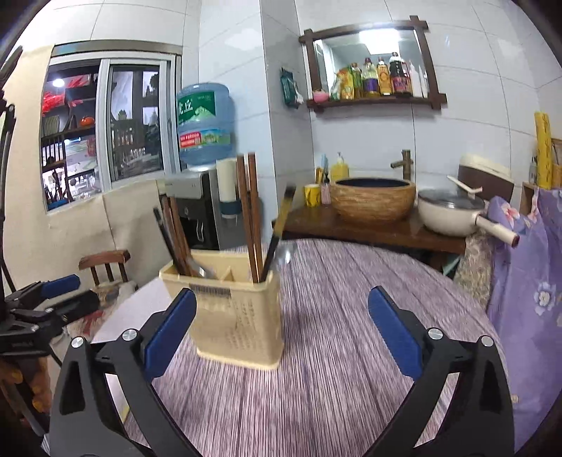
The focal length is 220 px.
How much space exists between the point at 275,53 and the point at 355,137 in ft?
1.986

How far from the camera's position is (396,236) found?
0.653m

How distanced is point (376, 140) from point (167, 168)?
110.1 centimetres

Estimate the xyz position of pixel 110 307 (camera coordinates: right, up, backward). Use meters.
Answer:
(-0.561, -0.264, -0.508)

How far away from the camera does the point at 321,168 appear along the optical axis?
1.151 meters

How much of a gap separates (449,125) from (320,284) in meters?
1.008

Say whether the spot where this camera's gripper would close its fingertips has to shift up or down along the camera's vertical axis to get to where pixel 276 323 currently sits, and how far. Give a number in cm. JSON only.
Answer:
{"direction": "down", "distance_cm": 8.4}

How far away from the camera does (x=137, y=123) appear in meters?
0.840

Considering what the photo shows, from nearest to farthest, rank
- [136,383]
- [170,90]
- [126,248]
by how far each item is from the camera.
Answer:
[136,383] → [126,248] → [170,90]

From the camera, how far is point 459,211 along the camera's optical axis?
0.500 m

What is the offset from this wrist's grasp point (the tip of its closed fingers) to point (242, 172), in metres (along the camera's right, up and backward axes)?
(-0.040, 0.092, -0.081)

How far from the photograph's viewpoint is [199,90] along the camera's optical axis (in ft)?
2.425

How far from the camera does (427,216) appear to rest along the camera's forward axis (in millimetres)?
618

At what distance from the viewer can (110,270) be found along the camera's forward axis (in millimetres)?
669

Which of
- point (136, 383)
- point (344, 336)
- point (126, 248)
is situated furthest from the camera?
point (126, 248)

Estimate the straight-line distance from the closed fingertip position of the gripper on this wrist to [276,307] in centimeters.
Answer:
13.6

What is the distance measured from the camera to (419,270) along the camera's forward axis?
43.8 cm

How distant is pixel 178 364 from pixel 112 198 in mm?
844

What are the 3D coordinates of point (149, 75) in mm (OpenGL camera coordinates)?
(-719, 826, -786)

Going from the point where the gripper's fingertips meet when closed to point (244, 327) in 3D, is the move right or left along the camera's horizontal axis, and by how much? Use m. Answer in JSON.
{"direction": "left", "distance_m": 0.044}

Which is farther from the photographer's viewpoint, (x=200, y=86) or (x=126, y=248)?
(x=126, y=248)

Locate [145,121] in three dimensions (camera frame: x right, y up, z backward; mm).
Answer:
(-720, 558, -878)

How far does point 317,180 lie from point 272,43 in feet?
2.614

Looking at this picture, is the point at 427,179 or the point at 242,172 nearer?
the point at 242,172

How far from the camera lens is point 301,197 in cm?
112.4

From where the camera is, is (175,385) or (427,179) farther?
(427,179)

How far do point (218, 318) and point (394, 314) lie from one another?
8.00 inches
